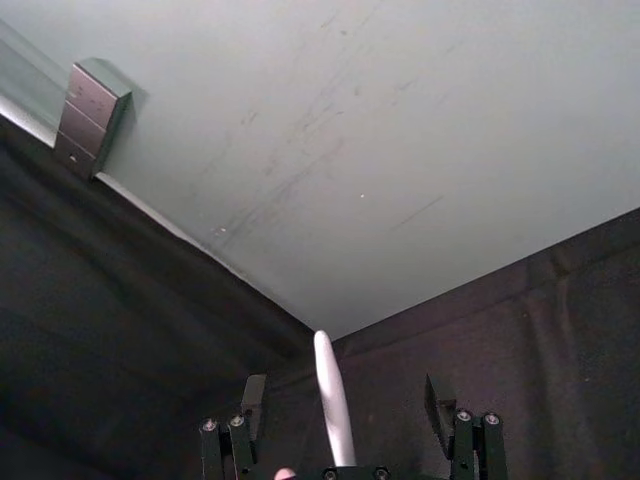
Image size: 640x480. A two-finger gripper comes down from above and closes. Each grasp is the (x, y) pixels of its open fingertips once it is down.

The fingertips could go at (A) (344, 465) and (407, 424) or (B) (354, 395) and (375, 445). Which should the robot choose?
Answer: A

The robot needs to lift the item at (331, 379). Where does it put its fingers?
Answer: [[340, 436], [388, 399]]

